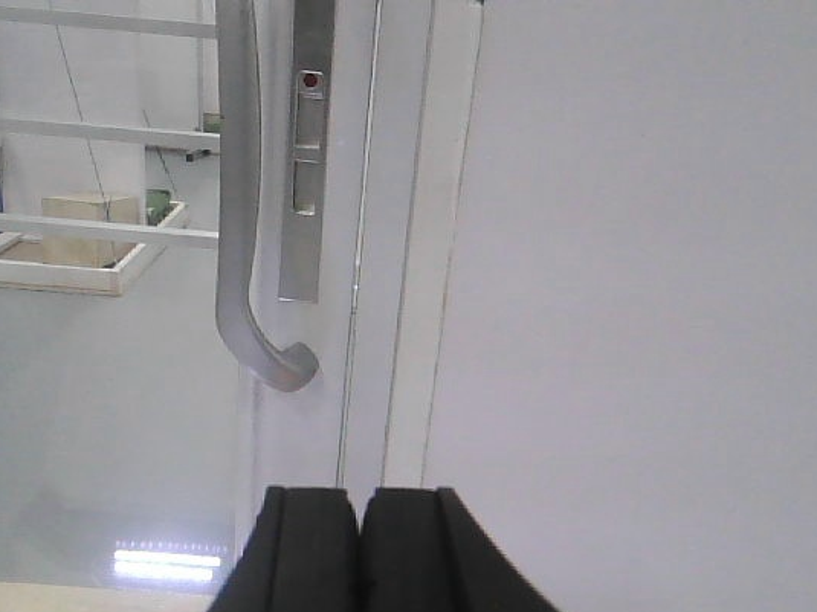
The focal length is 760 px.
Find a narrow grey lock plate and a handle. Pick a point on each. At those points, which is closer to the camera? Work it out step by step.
Narrow grey lock plate: pixel (315, 22), depth ~ 46.6 cm
Handle: pixel (287, 370), depth ~ 51.7 cm
Compare the depths: 46.6 < 51.7
Closer: narrow grey lock plate
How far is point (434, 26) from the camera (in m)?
0.474
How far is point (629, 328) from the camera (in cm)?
55.9
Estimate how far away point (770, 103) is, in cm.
50.4
